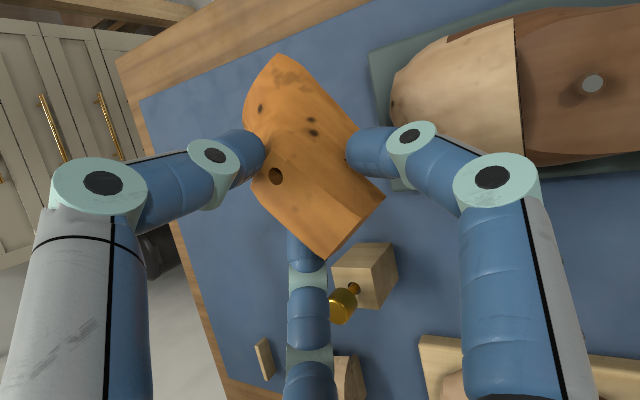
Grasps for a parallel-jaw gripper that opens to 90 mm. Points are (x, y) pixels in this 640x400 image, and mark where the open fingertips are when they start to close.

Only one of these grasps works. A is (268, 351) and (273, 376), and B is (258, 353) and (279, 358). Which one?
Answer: B

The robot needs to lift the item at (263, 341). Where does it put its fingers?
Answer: [[253, 354], [286, 362]]

